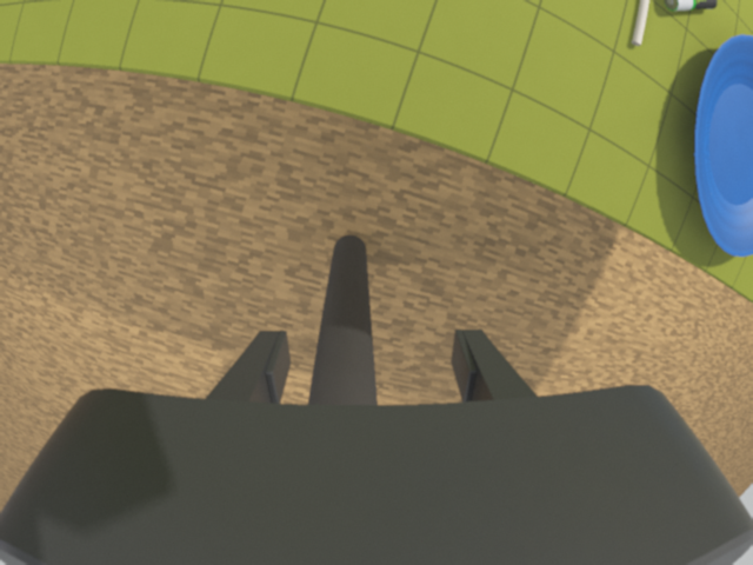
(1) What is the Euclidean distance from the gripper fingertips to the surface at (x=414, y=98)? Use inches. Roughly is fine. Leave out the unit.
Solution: 5
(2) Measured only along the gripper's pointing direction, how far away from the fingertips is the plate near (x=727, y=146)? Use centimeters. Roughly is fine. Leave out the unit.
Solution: 11
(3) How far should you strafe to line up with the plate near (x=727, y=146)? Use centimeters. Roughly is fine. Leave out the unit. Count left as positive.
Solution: -27
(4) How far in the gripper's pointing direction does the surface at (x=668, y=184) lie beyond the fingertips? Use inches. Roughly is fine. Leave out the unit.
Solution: 4
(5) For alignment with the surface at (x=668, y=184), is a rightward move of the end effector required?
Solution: yes
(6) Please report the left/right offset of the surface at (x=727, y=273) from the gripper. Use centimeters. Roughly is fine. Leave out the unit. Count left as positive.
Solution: -32
